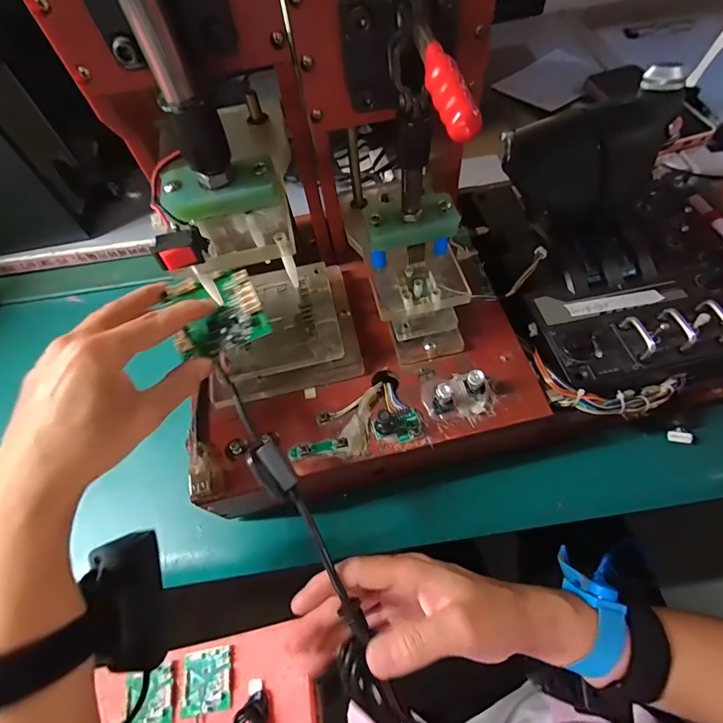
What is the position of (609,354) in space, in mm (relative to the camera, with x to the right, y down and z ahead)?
(186, -6, 303)

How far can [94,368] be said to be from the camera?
0.206 m

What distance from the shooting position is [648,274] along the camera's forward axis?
0.337 m

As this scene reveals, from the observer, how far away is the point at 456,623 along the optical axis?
0.211 meters

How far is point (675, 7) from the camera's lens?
65.3 centimetres

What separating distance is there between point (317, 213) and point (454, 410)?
18.0cm

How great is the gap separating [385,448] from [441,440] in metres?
0.038

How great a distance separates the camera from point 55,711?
0.666 feet

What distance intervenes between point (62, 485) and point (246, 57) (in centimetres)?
22.6

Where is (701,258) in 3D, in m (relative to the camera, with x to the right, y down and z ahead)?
(0.289, -0.088, 0.339)

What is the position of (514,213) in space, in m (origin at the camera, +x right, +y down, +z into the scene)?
(0.144, -0.140, 0.380)

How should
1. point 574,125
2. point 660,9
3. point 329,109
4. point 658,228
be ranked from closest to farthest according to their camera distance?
point 329,109 < point 574,125 < point 658,228 < point 660,9

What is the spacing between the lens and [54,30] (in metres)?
0.183

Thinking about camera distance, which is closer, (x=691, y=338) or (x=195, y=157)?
(x=195, y=157)

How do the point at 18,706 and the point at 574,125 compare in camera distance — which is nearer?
the point at 18,706

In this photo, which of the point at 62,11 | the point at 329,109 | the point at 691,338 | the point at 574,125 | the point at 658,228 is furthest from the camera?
the point at 658,228

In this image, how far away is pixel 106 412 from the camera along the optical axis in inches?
8.24

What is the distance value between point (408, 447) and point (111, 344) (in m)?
0.183

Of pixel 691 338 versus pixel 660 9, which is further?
pixel 660 9

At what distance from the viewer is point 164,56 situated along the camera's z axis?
16.7cm

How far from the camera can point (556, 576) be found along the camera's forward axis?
2.100ft

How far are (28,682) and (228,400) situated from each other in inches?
6.66

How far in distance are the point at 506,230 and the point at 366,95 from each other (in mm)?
211
